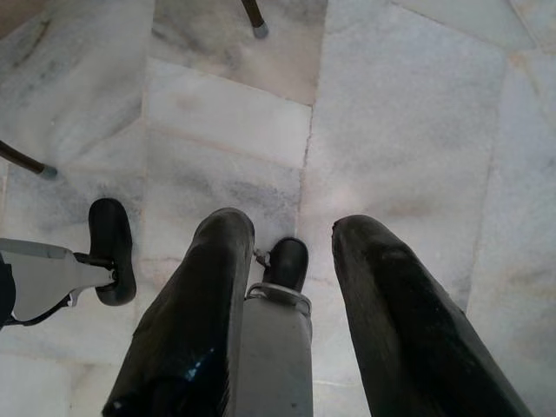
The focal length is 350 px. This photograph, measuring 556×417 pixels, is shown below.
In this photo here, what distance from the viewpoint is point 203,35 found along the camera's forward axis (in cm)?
63.1

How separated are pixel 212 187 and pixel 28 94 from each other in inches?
15.15

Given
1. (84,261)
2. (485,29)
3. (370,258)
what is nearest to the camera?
(370,258)

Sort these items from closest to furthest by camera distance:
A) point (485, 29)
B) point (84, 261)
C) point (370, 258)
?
point (370, 258) → point (84, 261) → point (485, 29)

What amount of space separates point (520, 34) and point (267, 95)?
0.46 m

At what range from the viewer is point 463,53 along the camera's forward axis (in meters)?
0.62

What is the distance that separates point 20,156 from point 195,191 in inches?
11.55

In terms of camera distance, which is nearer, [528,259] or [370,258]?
[370,258]

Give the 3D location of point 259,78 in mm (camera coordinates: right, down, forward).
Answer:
(-33, -226, 629)

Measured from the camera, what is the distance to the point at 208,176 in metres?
0.64

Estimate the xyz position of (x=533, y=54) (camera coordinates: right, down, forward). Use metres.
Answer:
(0.453, -0.266, 0.619)

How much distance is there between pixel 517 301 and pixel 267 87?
596 millimetres

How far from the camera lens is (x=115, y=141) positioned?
2.115ft

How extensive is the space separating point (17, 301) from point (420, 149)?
2.029ft

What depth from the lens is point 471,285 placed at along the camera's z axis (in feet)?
2.08

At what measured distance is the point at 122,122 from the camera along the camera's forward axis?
0.64 meters

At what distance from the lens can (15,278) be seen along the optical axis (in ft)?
1.20

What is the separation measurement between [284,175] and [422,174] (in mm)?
246

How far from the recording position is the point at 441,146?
2.040 ft

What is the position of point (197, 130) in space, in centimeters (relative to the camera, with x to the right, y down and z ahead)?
(-14.5, -13.4, 63.7)

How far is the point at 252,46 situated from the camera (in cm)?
62.8

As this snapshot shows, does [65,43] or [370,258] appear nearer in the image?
[370,258]

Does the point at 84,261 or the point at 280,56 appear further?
the point at 280,56
